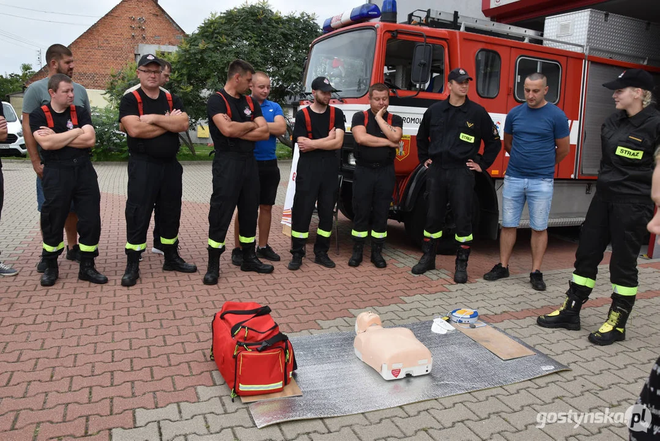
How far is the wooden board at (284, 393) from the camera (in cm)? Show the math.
Edges: (242, 402), (296, 382)
Real span ≈ 34.6 cm
Span in the image = √((296 − 242)² + (402 − 382)²) = 58 px
Focal length ≈ 520 px
Distance = focal length × real span / span in the image = 520 × 34.6 / 58 = 310.2 cm
